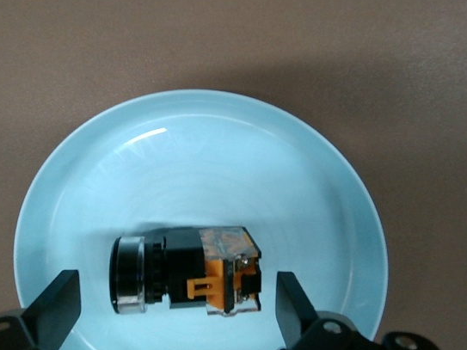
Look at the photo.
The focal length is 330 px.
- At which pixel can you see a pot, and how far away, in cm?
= Not in view
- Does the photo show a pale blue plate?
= Yes
